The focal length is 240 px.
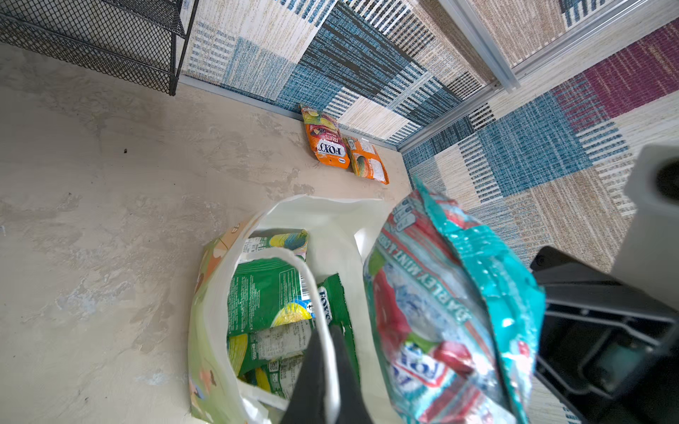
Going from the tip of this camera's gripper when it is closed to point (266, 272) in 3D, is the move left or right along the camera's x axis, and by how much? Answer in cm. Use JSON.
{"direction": "left", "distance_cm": 7.2}

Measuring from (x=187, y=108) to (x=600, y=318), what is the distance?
559 mm

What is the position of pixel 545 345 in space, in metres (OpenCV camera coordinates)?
(0.130, 0.077, 0.140)

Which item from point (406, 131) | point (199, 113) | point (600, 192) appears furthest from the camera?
point (406, 131)

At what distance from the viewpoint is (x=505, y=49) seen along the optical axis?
1.989 ft

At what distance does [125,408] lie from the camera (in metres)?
0.272

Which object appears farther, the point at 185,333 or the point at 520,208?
the point at 520,208

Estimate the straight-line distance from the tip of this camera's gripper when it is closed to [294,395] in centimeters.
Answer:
3.2

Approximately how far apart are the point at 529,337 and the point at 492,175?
78.0 cm

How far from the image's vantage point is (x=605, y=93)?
559 mm

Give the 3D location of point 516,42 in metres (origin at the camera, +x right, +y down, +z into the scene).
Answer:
(0.474, -0.380, 0.590)

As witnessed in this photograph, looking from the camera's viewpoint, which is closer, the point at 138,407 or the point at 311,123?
the point at 138,407

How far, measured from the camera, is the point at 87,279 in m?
0.288

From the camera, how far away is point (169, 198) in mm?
374

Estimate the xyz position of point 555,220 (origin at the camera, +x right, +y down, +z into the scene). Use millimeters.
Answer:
(600, 37, 619)

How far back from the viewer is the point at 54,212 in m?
0.290

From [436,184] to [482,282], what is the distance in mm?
839

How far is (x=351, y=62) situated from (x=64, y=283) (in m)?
0.608

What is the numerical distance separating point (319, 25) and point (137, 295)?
1.707ft

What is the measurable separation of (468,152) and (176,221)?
0.841 meters

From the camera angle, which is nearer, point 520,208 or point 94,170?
point 94,170

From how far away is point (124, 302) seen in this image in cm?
30.2

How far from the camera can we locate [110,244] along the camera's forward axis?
12.30 inches

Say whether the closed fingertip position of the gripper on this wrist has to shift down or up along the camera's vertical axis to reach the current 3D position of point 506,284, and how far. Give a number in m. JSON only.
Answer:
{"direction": "up", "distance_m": 0.018}

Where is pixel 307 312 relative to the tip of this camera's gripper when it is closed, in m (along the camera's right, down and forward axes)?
(-0.022, 0.064, 0.177)

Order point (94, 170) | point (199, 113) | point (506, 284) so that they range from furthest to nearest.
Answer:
point (199, 113)
point (94, 170)
point (506, 284)

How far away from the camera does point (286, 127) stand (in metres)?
0.587
